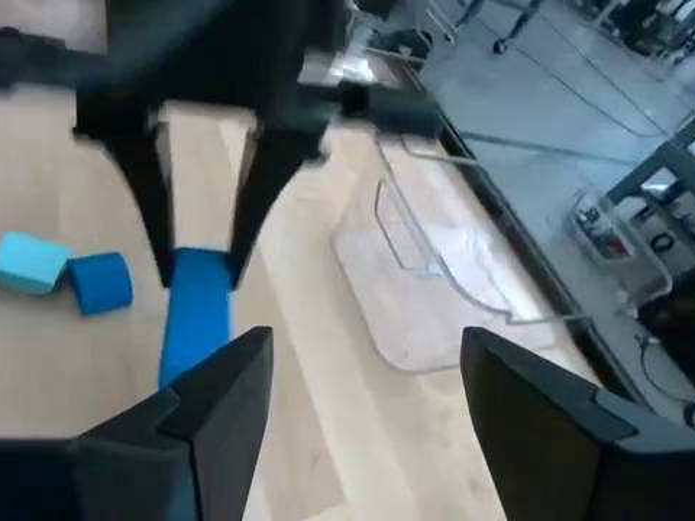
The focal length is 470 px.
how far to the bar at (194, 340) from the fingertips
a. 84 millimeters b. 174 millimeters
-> a
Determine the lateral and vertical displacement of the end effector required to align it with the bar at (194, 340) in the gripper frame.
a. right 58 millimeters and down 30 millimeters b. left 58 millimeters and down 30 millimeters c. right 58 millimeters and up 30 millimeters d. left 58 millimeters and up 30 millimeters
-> b
